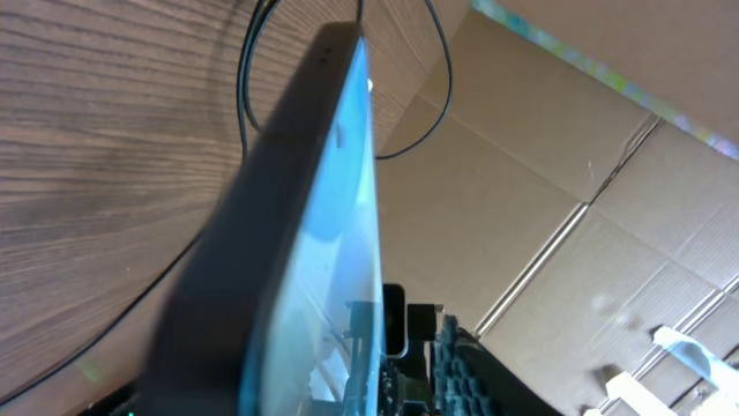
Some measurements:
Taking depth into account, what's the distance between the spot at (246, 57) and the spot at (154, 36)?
approximately 7.9 centimetres
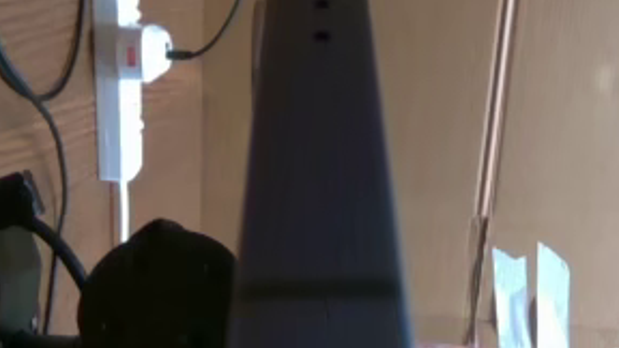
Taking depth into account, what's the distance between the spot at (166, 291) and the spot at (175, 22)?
approximately 69.0 centimetres
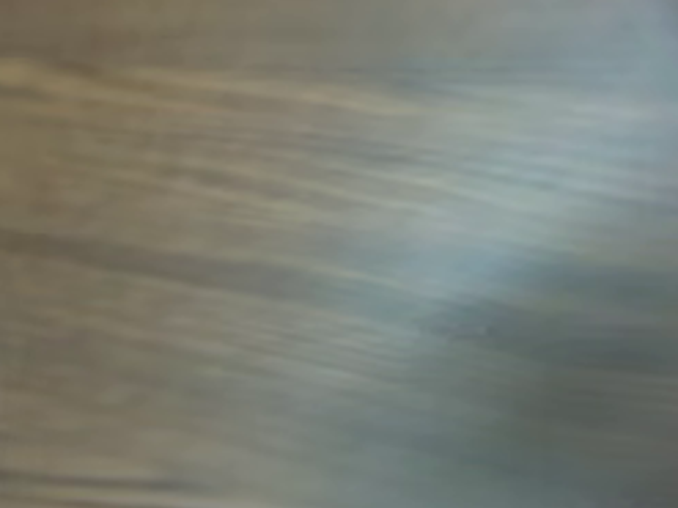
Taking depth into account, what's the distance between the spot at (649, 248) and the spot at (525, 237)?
approximately 4.0 centimetres
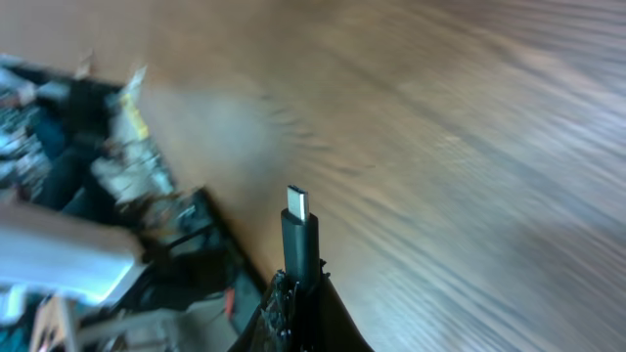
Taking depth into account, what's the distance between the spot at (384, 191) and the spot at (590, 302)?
approximately 16.7 centimetres
